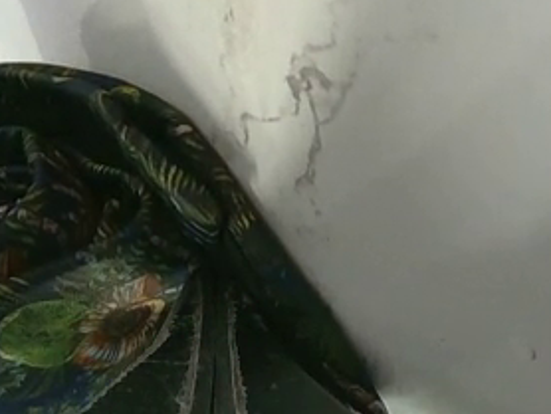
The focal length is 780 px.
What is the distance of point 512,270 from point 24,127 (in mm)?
104

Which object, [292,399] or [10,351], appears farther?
[10,351]

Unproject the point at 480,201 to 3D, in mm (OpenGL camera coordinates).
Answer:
(21, 1, -82)

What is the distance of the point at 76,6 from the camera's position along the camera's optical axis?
139mm

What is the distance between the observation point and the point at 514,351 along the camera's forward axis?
93mm

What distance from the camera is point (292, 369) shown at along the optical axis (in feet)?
0.329

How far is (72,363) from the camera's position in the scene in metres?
0.131

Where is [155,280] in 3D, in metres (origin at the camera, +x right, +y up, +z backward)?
(-0.021, -0.013, -0.134)

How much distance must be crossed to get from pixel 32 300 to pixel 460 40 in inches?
3.42

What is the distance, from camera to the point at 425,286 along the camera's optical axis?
0.326ft

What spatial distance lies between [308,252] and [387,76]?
43 millimetres

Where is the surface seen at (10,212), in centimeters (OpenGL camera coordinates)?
(-4.8, -0.1, -13.8)

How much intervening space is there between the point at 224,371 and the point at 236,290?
0.104ft

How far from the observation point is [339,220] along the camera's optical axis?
107 millimetres

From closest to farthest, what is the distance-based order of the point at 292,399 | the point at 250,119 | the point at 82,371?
the point at 292,399
the point at 250,119
the point at 82,371

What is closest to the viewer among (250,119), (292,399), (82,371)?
(292,399)

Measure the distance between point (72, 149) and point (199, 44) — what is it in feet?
0.159

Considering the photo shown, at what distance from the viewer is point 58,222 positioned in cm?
13.8

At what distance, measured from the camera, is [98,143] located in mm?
141

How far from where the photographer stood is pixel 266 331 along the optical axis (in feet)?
0.387
